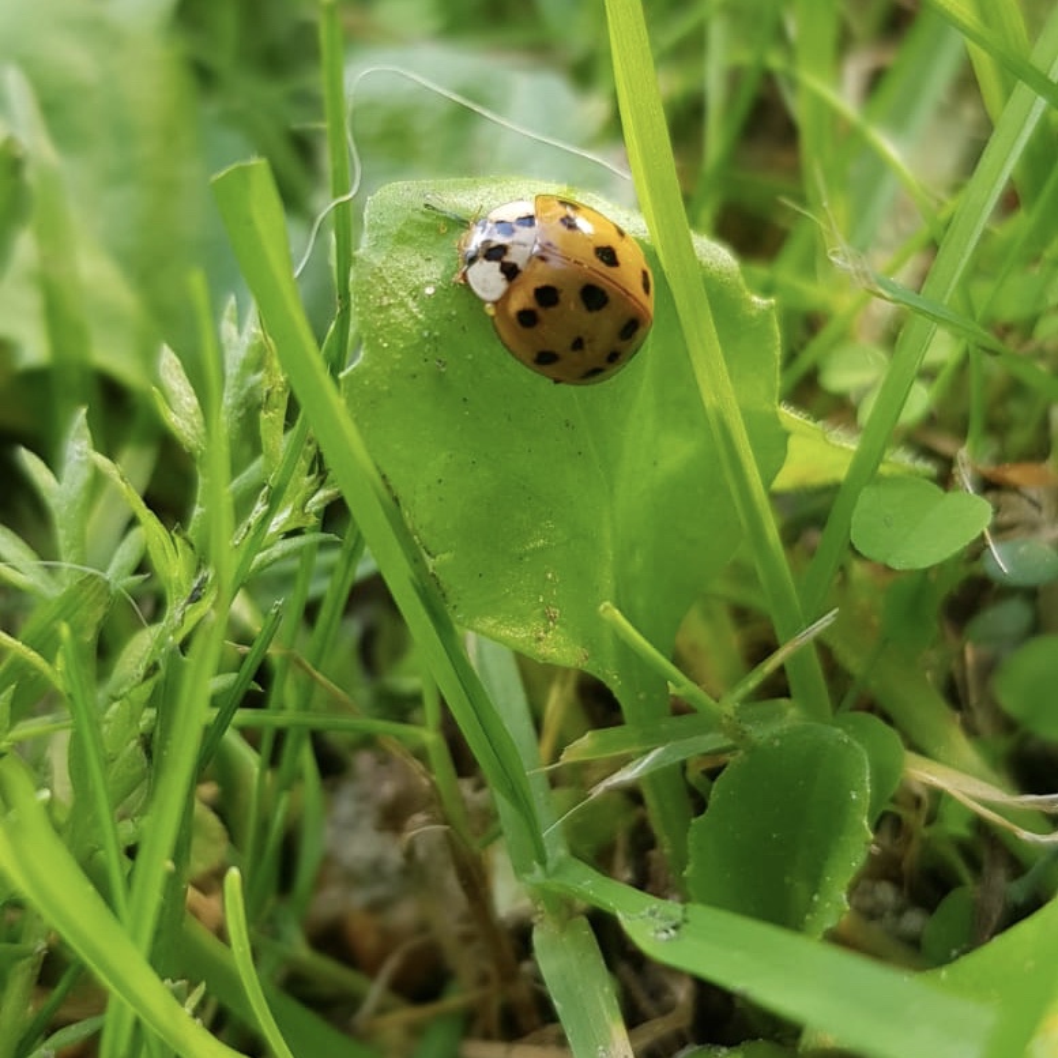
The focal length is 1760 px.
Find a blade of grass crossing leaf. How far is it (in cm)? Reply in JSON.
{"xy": [361, 478], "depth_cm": 5.4}
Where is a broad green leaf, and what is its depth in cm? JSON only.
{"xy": [546, 447], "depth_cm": 6.0}
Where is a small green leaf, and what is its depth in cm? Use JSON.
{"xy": [786, 831], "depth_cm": 5.9}
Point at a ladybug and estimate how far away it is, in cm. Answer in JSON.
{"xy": [560, 286], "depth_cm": 6.7}
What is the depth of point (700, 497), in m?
0.062
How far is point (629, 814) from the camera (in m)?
0.066
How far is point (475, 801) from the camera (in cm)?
6.8
